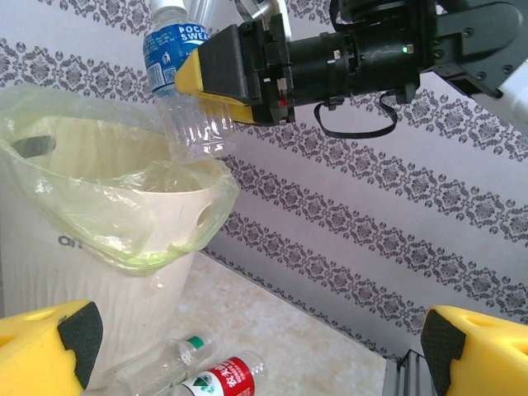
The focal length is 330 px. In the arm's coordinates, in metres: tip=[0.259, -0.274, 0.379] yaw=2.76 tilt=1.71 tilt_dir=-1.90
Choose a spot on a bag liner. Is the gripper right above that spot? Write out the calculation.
Bag liner: at (124, 238)
Going straight down, the gripper lands: below the image
Gap right in the image ≈ -0.107 m
Gap up in the image ≈ 0.211 m
Image right, in the arm's axes = (cos(yaw), sin(yaw)) = (cos(2.76), sin(2.76)) = (-0.928, 0.372)
Image up, in the arm's axes = (-sin(yaw), cos(yaw)) = (-0.372, -0.928)
Move = gap right * image right + gap up * image up = -0.107 * (-0.928, 0.372) + 0.211 * (-0.372, -0.928) = (0.021, -0.236) m
New position = tip + move = (0.259, -0.274) + (0.021, -0.236) = (0.280, -0.510) m
Length of the move = sqrt(0.021^2 + (-0.236)^2) = 0.237 m
Lined up (within 0.02 m)? 0.237 >= 0.02, so no
